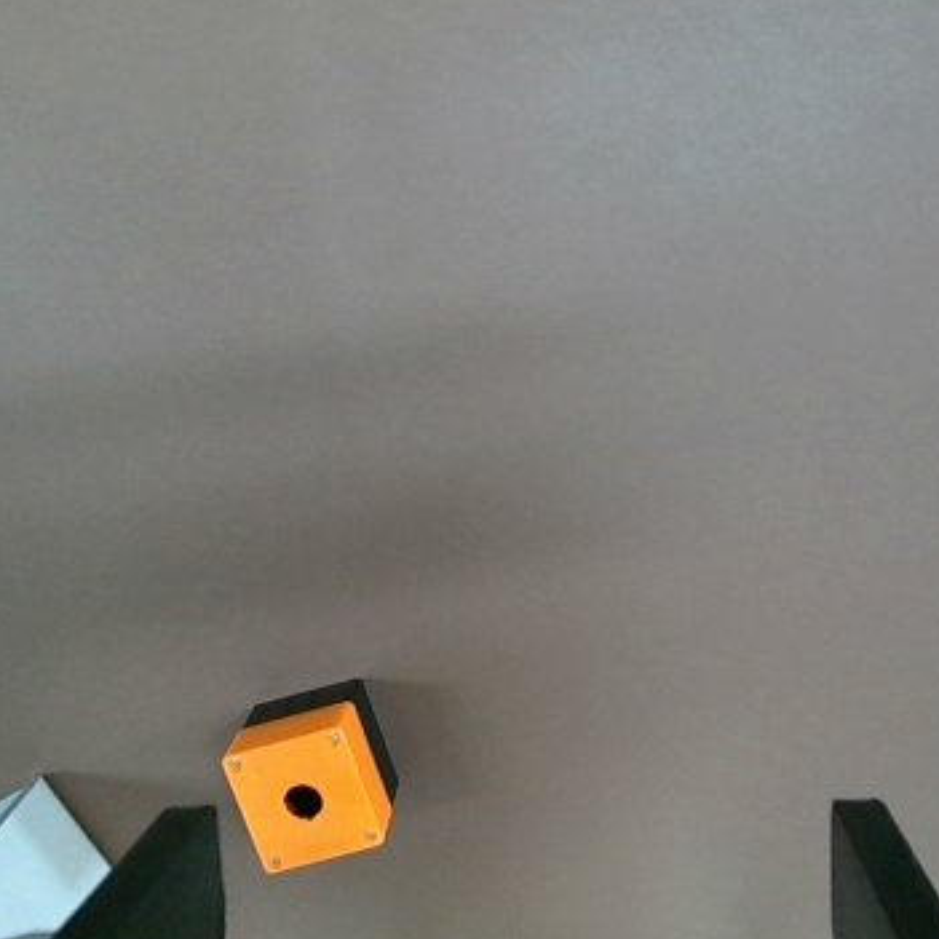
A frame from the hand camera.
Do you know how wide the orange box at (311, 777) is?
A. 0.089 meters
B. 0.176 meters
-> A
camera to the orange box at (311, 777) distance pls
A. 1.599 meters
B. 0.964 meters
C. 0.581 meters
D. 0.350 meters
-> C
